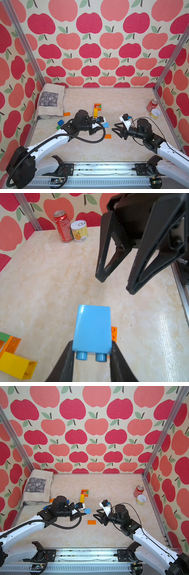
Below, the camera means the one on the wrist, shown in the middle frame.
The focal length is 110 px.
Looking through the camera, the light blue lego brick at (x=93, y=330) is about 86 mm away.
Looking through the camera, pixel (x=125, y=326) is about 273 mm away.
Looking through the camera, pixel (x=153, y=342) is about 246 mm away.
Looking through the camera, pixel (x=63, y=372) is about 62 mm away.
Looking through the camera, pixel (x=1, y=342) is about 283 mm away.
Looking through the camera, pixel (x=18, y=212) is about 596 mm away.
